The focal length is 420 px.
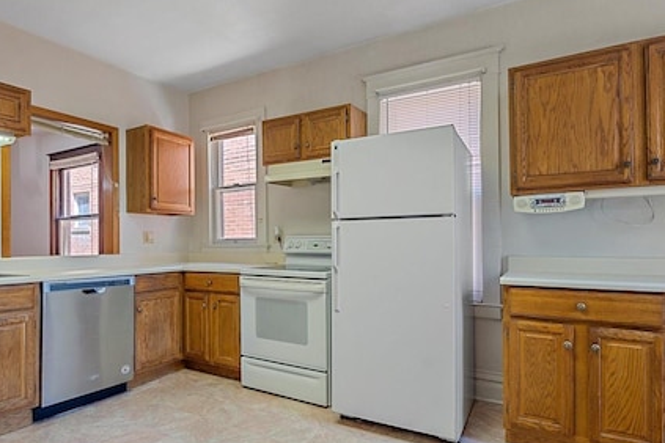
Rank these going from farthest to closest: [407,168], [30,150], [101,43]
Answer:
[30,150], [101,43], [407,168]

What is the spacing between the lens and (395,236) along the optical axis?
96.6 inches

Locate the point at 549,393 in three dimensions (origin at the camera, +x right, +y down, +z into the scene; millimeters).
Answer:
(1126, 898, 2171)

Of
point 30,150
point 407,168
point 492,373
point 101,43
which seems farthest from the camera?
point 30,150

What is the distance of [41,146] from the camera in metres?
4.10

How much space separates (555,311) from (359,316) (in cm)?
106

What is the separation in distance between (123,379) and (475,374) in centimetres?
258

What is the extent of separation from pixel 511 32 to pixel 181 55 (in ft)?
8.63

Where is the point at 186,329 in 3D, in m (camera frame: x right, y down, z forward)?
(-1.29, 0.95, 3.66)

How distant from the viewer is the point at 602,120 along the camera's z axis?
7.74ft

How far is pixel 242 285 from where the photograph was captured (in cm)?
327

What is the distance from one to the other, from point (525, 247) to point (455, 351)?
999 millimetres

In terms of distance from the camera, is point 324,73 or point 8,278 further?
point 324,73

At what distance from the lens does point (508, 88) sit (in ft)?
9.11

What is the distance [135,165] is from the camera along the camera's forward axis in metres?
3.92

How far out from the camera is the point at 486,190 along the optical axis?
3.00 meters

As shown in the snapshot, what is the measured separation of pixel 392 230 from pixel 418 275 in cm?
30

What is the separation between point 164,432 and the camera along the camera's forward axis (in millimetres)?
2447

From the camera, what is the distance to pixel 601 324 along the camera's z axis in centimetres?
208

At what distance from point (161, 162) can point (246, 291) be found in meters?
1.59

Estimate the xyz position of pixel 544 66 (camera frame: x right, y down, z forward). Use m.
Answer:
(1.22, -0.88, 2.51)

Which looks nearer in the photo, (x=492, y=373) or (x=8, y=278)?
(x=8, y=278)

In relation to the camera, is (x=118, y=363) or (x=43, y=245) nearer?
(x=118, y=363)
